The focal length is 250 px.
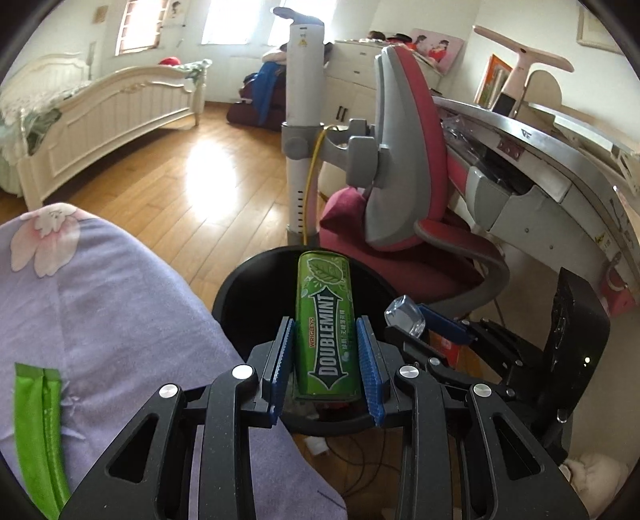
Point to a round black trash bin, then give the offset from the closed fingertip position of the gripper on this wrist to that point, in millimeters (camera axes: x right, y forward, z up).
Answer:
(256, 280), offset (-91, 209, 16)

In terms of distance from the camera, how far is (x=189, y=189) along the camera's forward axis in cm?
116.3

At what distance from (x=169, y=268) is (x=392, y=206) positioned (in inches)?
13.97

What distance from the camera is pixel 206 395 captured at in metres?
0.07

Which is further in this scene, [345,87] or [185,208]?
[345,87]

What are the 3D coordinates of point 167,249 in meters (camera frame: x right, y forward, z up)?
(-0.621, 0.854, 0.071)

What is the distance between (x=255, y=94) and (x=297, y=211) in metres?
2.03

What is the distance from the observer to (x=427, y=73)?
4.577 ft

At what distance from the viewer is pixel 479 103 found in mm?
749

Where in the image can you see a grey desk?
(552, 160)

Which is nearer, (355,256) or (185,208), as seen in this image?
(355,256)

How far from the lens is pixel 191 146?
61.10 inches

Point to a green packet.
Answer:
[38,428]

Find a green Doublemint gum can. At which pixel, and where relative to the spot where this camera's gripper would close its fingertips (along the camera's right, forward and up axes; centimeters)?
(326,324), offset (0.2, -1.9, 0.9)

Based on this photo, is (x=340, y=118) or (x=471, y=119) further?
(x=340, y=118)

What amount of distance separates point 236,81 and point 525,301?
3462 mm

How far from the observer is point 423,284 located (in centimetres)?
44.6

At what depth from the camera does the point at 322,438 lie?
0.53m

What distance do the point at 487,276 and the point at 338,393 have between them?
0.42 metres

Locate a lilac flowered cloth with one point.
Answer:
(100, 312)

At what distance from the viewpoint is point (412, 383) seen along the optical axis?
7.0 cm

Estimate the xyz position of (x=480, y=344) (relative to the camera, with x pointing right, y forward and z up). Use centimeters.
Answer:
(13.2, 16.8, -6.4)
